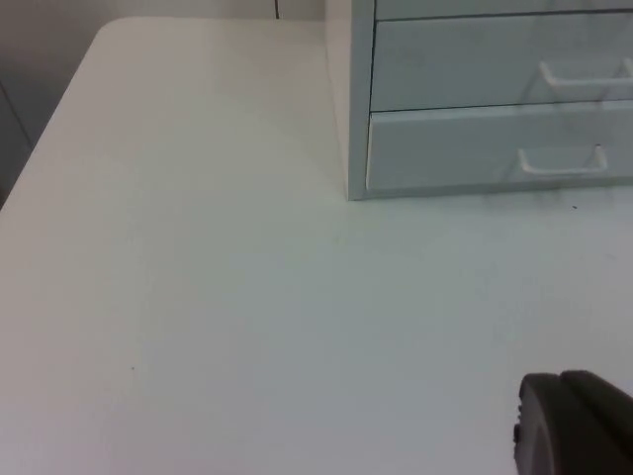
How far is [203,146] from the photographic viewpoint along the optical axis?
59.3cm

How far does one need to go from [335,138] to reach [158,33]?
28.5 cm

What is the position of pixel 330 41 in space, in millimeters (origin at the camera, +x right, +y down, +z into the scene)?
(11, -210, 618)

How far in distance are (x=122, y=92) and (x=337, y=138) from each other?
0.241 m

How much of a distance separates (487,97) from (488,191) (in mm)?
101

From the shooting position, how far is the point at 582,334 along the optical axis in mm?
451

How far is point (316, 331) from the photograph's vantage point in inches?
17.89

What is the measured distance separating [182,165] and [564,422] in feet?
1.702

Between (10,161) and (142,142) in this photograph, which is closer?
(142,142)

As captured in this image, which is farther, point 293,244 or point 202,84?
point 202,84

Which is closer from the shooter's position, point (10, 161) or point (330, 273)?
point (330, 273)

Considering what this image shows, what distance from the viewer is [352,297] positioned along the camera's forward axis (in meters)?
0.474

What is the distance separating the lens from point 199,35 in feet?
2.381

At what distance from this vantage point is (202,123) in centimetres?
61.7

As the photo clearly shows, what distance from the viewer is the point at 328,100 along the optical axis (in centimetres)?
64.0

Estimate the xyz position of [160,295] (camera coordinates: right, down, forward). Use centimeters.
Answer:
(-12.5, 3.7, 47.7)

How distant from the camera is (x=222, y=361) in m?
0.439

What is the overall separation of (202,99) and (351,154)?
0.721ft

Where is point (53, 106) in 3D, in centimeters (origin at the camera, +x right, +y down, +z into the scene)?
(-37.9, -20.2, 87.2)

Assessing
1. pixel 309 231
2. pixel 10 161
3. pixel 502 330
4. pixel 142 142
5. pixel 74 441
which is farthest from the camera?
pixel 10 161

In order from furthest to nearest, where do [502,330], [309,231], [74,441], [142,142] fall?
[142,142], [309,231], [502,330], [74,441]

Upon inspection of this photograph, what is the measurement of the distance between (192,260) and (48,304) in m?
0.113

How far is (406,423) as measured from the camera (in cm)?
40.8
